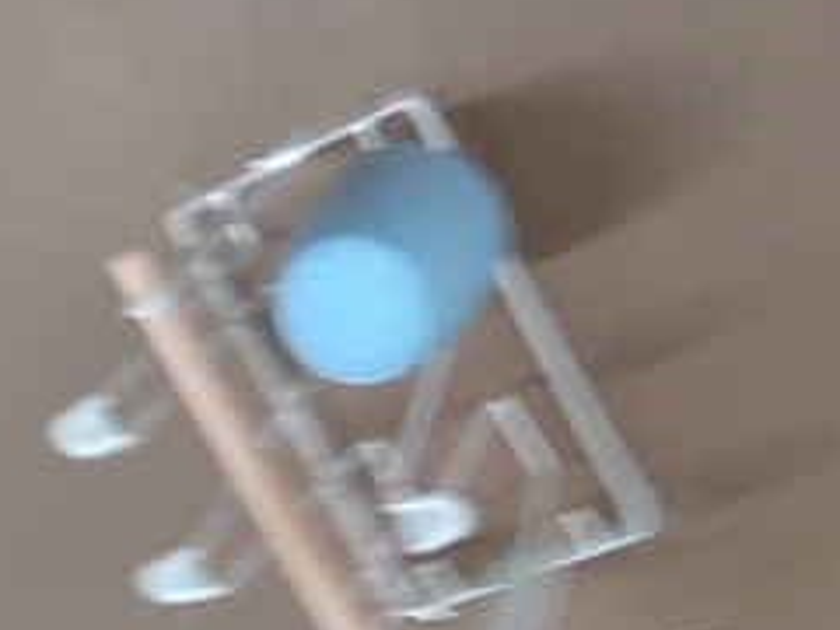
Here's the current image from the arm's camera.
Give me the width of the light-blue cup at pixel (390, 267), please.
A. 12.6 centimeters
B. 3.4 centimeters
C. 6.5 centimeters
C

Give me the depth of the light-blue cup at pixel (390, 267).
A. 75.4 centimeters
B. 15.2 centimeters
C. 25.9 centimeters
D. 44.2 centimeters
D

